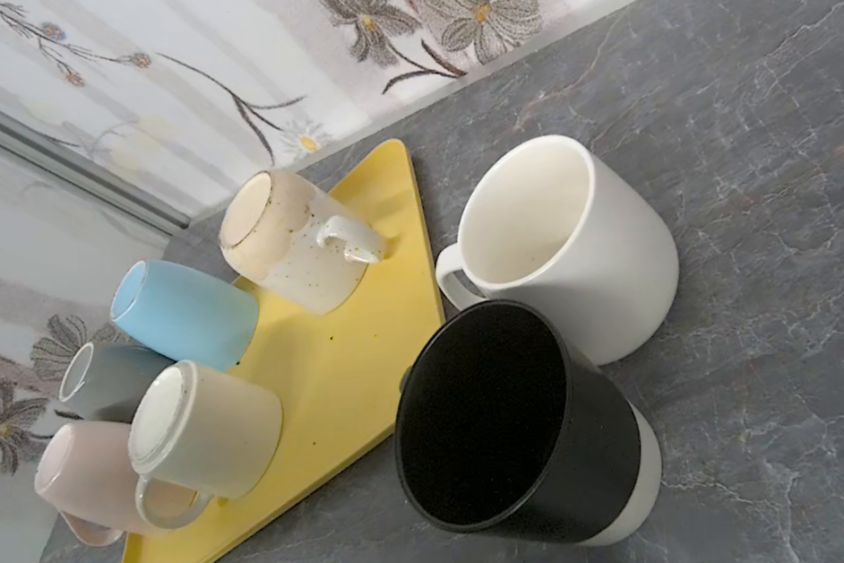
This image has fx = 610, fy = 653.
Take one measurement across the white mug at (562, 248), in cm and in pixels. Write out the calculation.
Real size ≈ 11.5 cm
Opposite edges: (468, 200), (670, 304)
Size in pixels = √((670 - 468)² + (304 - 200)²) = 227 px
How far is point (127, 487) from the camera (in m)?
0.49
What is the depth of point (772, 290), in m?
0.29
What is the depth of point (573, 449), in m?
0.22
